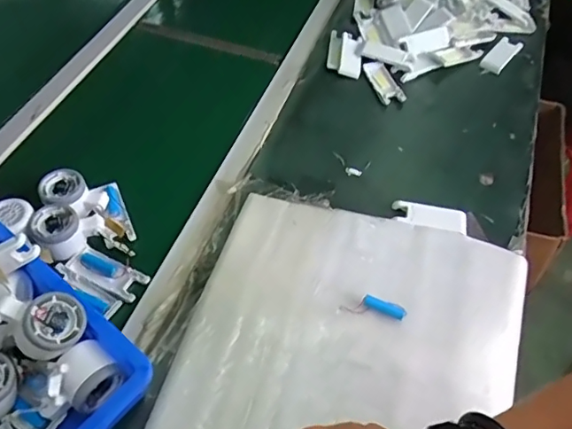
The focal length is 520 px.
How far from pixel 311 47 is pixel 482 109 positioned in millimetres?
315

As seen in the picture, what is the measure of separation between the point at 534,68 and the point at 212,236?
0.64 m

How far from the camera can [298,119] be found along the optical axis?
2.784 ft

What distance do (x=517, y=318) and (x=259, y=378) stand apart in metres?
0.31

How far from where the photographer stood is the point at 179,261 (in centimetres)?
67.6

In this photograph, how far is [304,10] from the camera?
1364 millimetres

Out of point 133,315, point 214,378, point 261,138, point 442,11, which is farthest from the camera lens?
point 442,11

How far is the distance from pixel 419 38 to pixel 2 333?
79.3cm

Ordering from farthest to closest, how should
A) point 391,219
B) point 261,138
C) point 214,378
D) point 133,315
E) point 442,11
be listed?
point 442,11 > point 261,138 > point 391,219 > point 133,315 > point 214,378

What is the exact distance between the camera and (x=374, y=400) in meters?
0.57

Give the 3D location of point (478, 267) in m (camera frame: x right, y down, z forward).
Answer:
(0.247, 0.068, 0.670)

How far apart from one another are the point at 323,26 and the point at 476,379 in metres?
0.67

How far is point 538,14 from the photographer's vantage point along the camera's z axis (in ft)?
3.31

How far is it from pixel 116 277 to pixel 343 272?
0.29 metres

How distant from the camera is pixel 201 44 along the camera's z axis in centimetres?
95.9

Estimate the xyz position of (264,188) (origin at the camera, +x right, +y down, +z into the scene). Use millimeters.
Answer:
(-31, -37, 746)

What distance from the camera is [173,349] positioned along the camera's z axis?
60.1cm

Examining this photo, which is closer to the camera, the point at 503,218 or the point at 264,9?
the point at 503,218

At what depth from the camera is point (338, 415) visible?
565mm

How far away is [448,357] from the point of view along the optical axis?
600 millimetres

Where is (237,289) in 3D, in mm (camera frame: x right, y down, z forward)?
(-59, 92, 640)

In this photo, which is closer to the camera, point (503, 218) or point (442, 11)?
point (503, 218)

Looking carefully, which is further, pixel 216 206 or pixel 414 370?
pixel 216 206
